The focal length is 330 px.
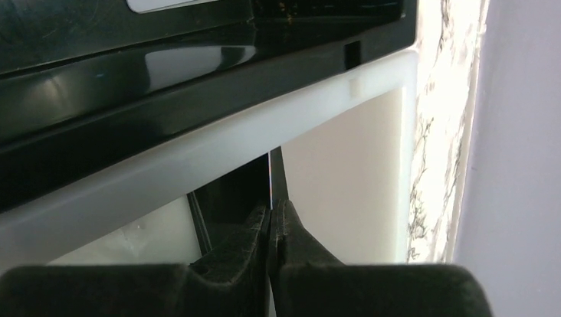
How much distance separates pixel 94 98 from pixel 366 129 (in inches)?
3.69

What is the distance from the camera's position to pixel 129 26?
12.2 cm

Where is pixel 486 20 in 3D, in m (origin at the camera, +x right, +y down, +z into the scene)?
(0.210, -0.141, 0.331)

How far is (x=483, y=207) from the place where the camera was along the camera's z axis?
43.2 cm

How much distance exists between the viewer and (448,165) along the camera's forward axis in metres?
0.369

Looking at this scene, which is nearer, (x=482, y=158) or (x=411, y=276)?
(x=411, y=276)

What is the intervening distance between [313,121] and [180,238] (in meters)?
0.105

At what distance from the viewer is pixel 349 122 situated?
0.438 ft

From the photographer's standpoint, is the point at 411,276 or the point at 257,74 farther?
the point at 257,74

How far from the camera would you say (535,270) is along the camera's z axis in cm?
40.8

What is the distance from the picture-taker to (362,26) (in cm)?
10.0

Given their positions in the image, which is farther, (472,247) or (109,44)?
(472,247)

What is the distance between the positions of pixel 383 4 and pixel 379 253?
0.343 ft

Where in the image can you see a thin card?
(271, 178)

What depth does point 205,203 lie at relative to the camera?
0.527 feet

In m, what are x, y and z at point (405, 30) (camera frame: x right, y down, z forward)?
(0.040, -0.041, 0.105)

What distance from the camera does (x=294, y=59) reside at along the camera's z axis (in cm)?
7.9
